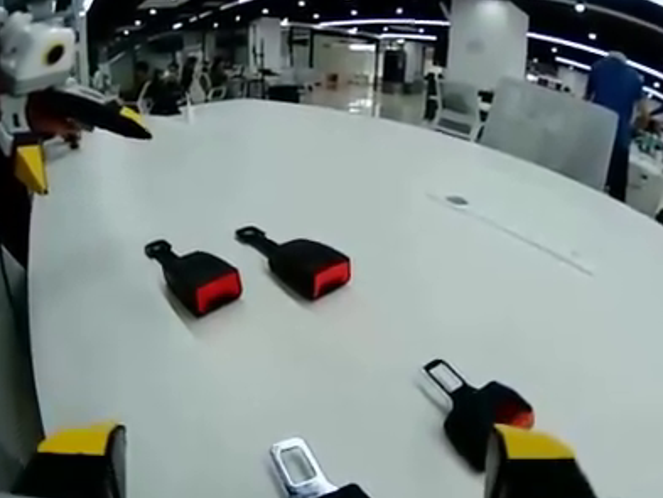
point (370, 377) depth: 24.0 cm
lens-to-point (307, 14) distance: 560.5 cm
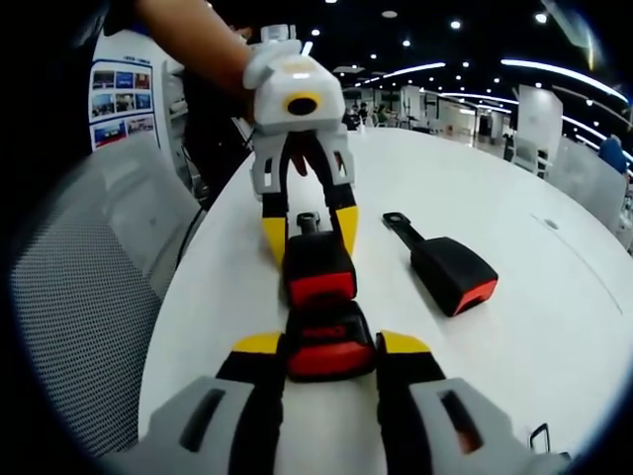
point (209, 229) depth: 26.3 cm
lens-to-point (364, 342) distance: 10.2 cm
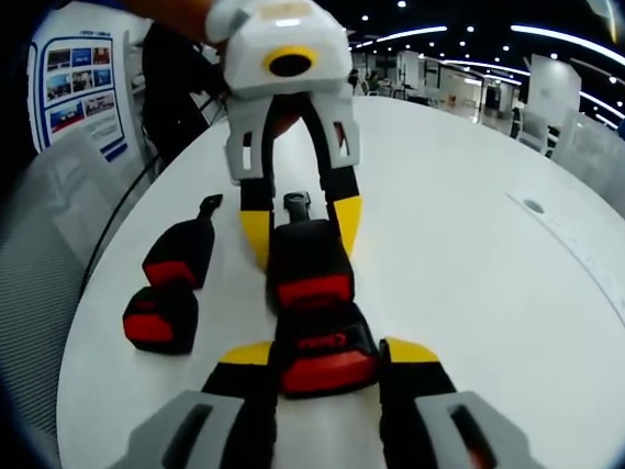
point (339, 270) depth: 13.0 cm
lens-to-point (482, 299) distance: 13.6 cm
